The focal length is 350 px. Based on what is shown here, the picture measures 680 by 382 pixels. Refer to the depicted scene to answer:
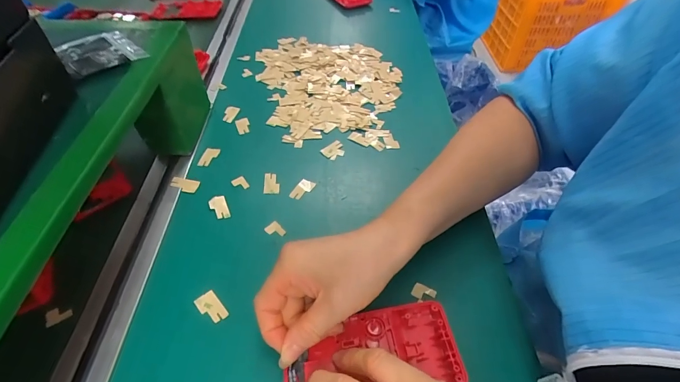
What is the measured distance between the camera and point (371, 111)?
45.0 cm

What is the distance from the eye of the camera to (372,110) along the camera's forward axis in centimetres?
45.1

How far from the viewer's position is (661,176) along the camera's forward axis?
0.202 meters

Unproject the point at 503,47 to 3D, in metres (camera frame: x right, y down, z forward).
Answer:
(0.859, -0.755, 1.854)

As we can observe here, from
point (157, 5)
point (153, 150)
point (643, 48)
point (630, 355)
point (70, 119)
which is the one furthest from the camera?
point (157, 5)

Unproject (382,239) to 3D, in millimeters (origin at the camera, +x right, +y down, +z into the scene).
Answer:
(30, 34, 247)

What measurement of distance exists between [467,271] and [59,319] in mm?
326

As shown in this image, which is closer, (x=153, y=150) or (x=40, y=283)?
(x=40, y=283)

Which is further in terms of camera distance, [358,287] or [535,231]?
[535,231]

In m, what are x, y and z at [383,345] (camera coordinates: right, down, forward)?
(0.032, 0.114, 0.258)

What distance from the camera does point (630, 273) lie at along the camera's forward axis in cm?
19.8

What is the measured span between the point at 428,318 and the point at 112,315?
24.2 cm

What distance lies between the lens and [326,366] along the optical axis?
0.808ft

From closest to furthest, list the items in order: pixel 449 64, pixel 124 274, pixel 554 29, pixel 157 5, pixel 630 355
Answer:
pixel 630 355
pixel 124 274
pixel 157 5
pixel 449 64
pixel 554 29

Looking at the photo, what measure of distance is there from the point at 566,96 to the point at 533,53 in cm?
164.1

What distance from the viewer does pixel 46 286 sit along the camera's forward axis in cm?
27.7

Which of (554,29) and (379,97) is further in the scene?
(554,29)

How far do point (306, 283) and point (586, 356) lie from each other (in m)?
0.160

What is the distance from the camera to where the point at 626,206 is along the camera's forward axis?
211 millimetres

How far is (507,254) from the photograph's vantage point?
1.220 feet

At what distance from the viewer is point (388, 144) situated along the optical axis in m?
0.406

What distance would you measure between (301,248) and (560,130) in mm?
231

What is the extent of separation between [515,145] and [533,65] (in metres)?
0.077
